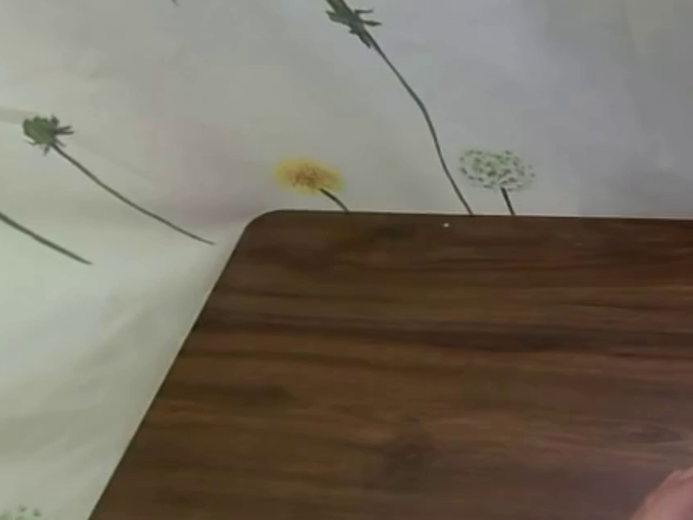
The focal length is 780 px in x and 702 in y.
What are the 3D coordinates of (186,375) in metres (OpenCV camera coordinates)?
(-0.125, 0.107, 0.752)

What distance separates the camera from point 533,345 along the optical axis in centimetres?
64.5

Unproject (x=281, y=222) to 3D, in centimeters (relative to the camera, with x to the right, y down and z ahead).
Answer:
(-5.9, -4.1, 83.6)

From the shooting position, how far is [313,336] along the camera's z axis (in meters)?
0.732

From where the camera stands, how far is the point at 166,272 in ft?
2.452

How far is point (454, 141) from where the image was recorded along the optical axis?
2.146 feet

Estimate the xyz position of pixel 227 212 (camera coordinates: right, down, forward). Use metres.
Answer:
(-0.101, -0.048, 0.788)

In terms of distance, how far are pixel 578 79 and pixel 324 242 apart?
0.333 meters

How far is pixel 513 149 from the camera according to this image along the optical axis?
2.121ft

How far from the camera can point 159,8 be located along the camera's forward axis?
59.7 cm

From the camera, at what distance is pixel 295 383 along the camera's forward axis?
702mm

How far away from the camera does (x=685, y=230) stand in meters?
0.647

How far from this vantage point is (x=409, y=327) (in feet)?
2.306

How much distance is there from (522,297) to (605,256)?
8.4 cm
